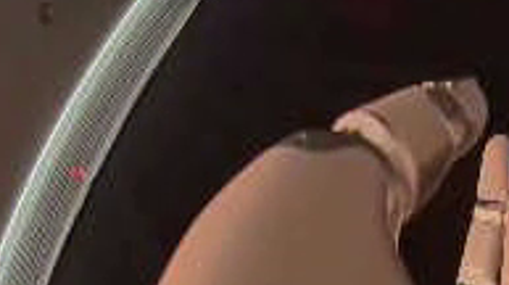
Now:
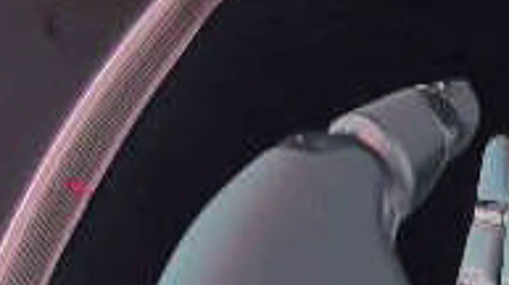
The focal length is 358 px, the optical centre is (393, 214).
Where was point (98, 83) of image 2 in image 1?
[95, 68]
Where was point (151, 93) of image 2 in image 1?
[149, 75]
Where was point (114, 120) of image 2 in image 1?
[113, 104]
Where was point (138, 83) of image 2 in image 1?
[135, 65]
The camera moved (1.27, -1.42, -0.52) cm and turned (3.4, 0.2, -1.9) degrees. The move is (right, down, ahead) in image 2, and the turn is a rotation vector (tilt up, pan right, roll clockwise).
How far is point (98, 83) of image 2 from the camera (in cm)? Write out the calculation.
Same point in image 1: (95, 68)
Lens distortion: too large to triangulate
Depth ≈ 104.4 cm
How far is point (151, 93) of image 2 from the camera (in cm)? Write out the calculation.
Same point in image 1: (149, 75)
Lens distortion: too large to triangulate
Depth ≈ 119.2 cm
